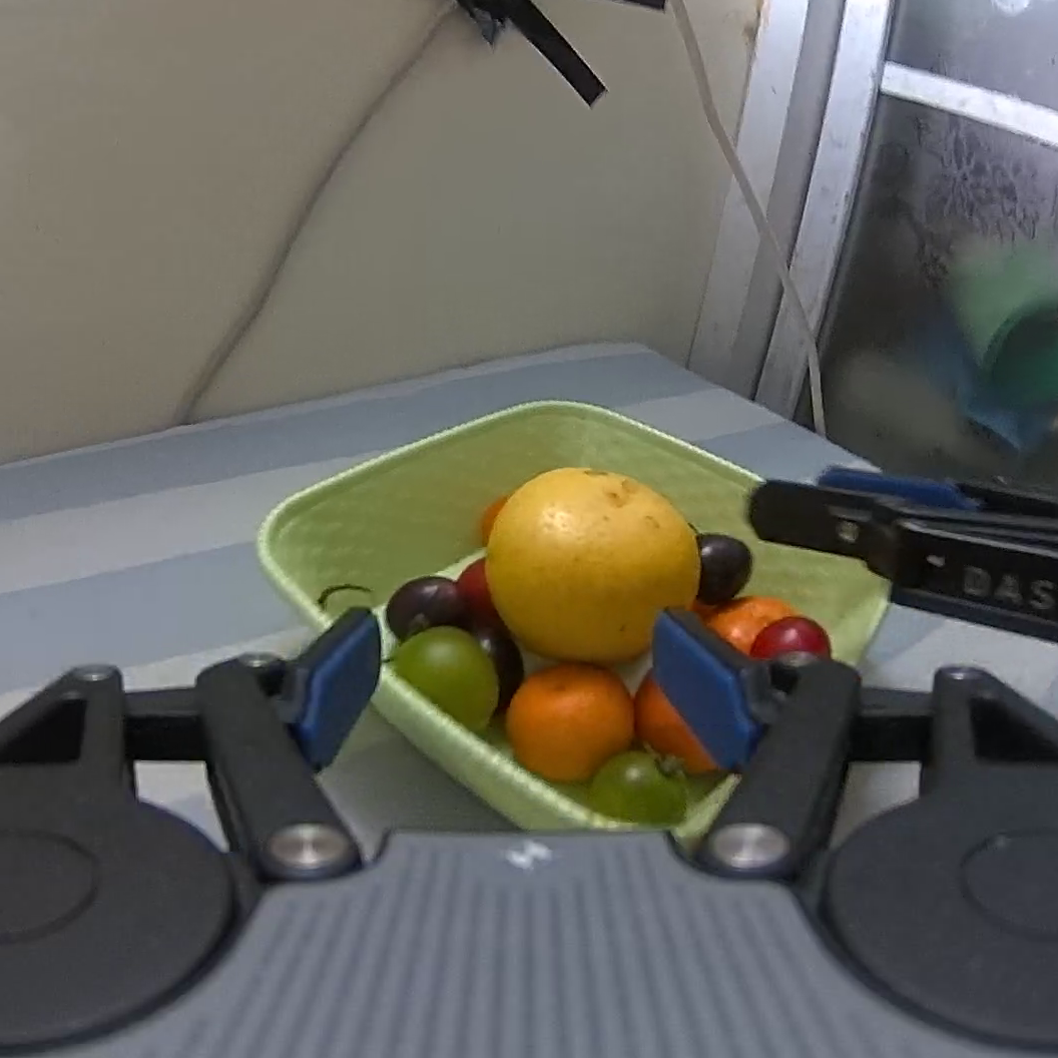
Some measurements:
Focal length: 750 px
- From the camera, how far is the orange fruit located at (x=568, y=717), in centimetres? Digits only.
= 19.8
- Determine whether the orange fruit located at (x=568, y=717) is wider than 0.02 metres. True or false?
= True.
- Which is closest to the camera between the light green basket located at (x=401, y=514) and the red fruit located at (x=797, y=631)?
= red fruit
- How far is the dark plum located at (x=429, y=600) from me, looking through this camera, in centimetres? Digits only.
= 23.7
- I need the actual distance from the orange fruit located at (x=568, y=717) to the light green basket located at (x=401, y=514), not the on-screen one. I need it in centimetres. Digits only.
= 11.1
